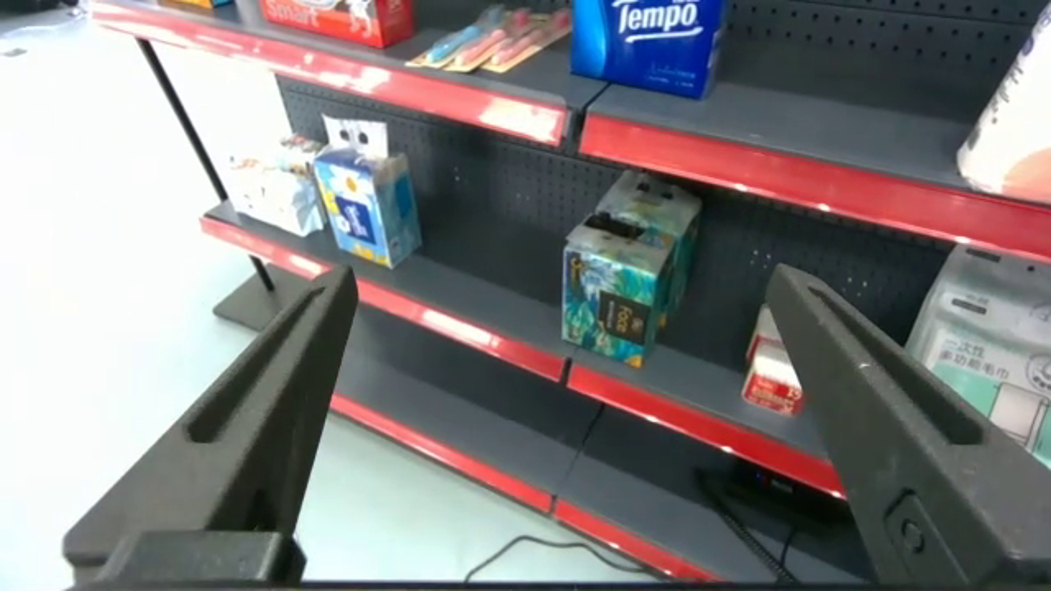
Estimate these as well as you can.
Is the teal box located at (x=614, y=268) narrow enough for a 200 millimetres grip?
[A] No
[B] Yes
B
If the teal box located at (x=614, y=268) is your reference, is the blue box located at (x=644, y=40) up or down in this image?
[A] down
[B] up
B
